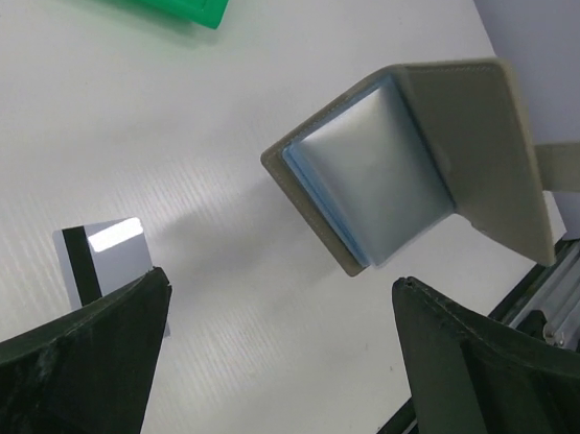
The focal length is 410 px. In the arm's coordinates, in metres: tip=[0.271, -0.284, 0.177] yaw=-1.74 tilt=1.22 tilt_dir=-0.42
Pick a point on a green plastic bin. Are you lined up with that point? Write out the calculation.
Green plastic bin: at (198, 1)
Where the gripper would land if lowered vertically: (157, 315)
Gap right in the image ≈ -0.003 m
Gap up in the image ≈ 0.222 m
Image right, in the arm's axes = (cos(yaw), sin(yaw)) = (cos(-1.74), sin(-1.74)) = (-0.168, -0.986)
Image up, in the arm's axes = (-sin(yaw), cos(yaw)) = (0.986, -0.168)
Move = gap right × image right + gap up × image up = -0.003 × (-0.168, -0.986) + 0.222 × (0.986, -0.168) = (0.219, -0.034) m
Goal = tip + move = (0.271, -0.284) + (0.219, -0.034) = (0.490, -0.318) m
Length of the move = √(0.219² + (-0.034)²) = 0.222 m
Lined up (within 0.02 m)? 0.222 ≥ 0.02, so no
